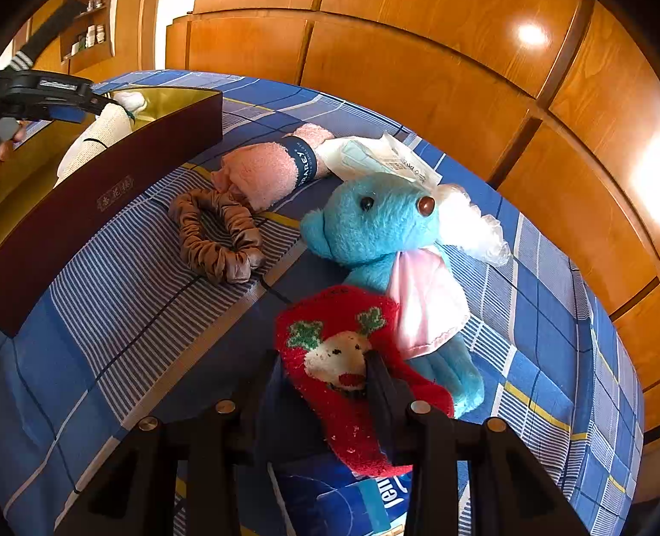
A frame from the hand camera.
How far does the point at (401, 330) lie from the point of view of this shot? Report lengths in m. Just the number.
0.124

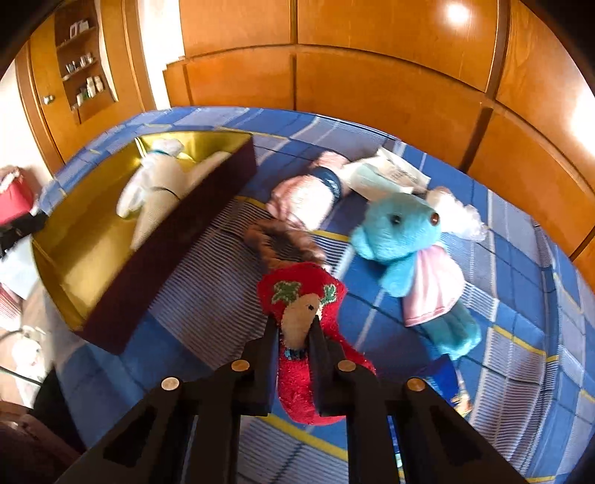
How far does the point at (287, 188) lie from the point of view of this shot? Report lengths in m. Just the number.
0.212

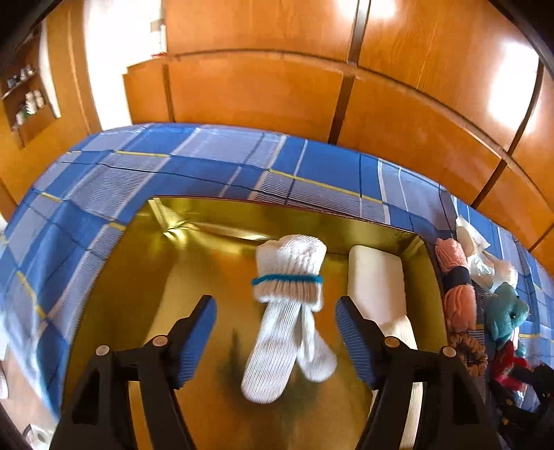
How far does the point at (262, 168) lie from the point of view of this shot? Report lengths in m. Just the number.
0.289

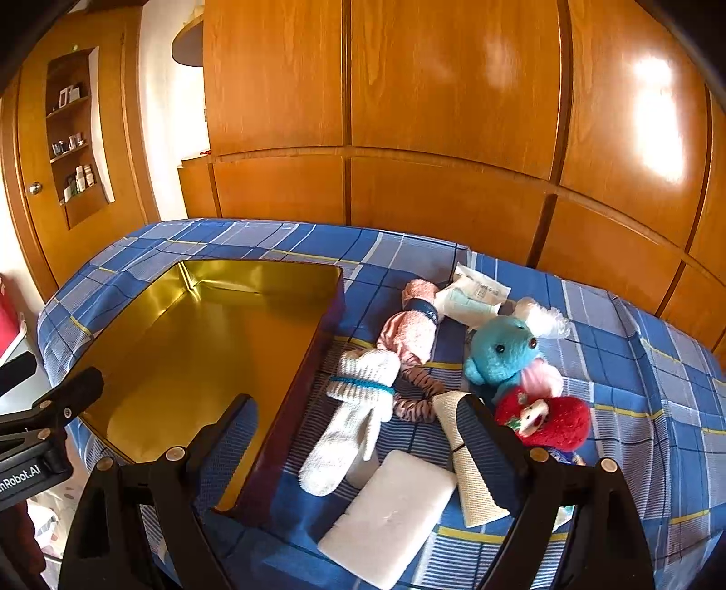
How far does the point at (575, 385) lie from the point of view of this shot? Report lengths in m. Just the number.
0.241

